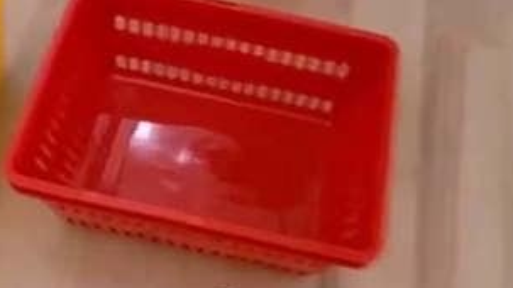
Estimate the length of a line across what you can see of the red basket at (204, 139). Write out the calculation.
True size: about 14.8 cm
Opposite edges: (34, 88), (386, 164)
Size in pixels = sqrt((386 - 34)^2 + (164 - 88)^2) = 360 px
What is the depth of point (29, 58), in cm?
30.8
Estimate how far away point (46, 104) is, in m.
0.234
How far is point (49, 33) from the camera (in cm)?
31.5
